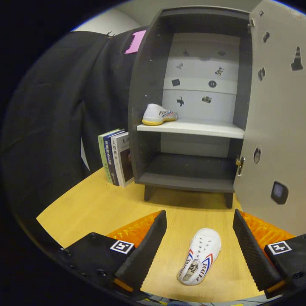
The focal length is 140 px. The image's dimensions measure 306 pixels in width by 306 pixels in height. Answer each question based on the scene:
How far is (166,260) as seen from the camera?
17.8 centimetres

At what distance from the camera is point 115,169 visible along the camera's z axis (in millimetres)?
403

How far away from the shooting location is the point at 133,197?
0.361 m

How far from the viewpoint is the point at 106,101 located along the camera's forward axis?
0.641 meters

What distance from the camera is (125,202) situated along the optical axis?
344mm
